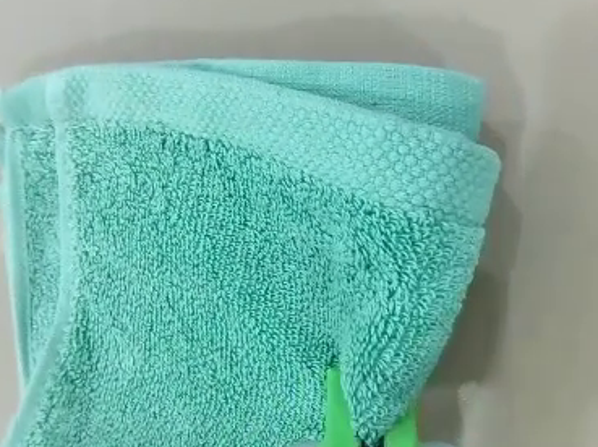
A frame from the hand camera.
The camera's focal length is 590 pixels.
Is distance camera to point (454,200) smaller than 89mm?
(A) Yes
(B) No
B
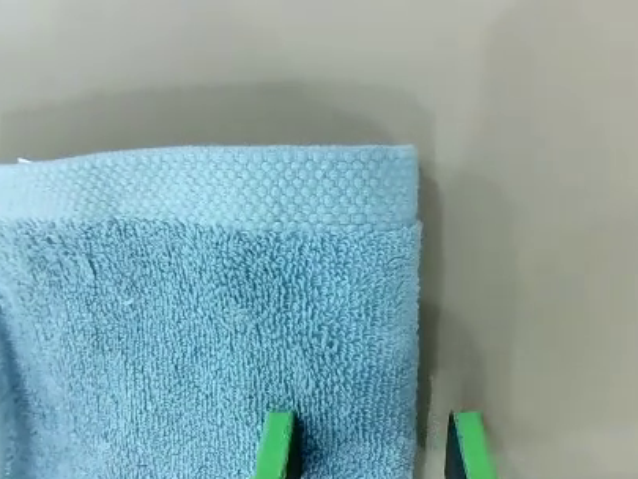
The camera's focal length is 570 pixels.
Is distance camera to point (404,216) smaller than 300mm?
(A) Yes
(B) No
A
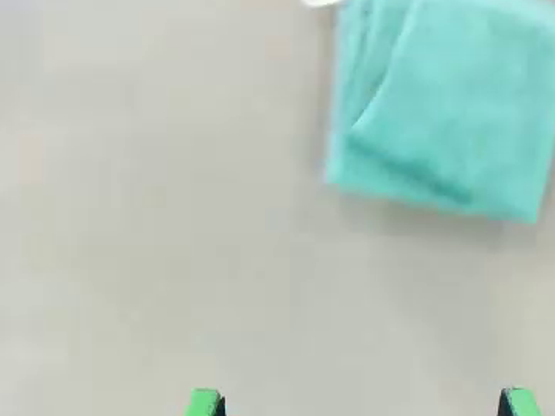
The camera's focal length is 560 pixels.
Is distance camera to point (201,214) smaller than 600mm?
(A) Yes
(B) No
A
